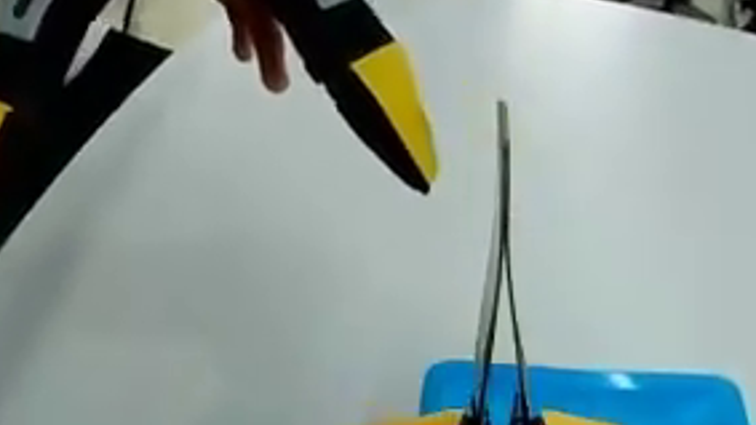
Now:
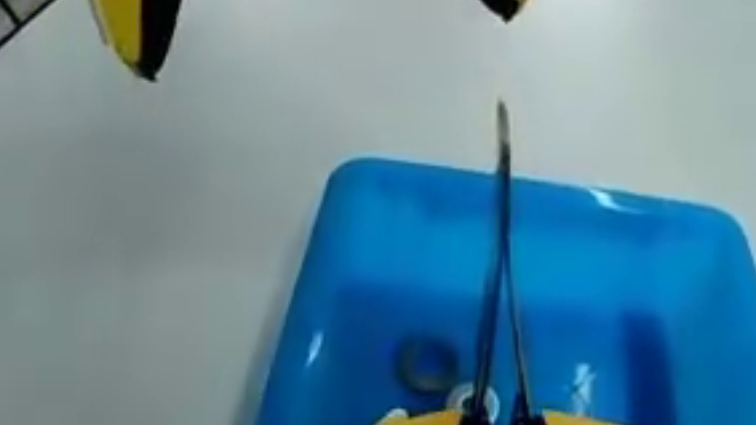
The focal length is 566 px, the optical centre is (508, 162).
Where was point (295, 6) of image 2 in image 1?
[336, 150]
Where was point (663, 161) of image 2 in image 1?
[672, 299]
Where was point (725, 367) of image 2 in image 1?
out of view
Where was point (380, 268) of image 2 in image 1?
hidden
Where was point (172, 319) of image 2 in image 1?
out of view
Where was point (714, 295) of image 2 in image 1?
out of view
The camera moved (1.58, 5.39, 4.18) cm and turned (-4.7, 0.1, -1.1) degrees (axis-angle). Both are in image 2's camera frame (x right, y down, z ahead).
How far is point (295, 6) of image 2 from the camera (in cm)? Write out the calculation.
In image 1: (336, 150)
Lens distortion: too large to triangulate
Depth ≈ 31.4 cm
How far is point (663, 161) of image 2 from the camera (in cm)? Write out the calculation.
In image 1: (672, 299)
Lens distortion: too large to triangulate
Depth ≈ 26.5 cm
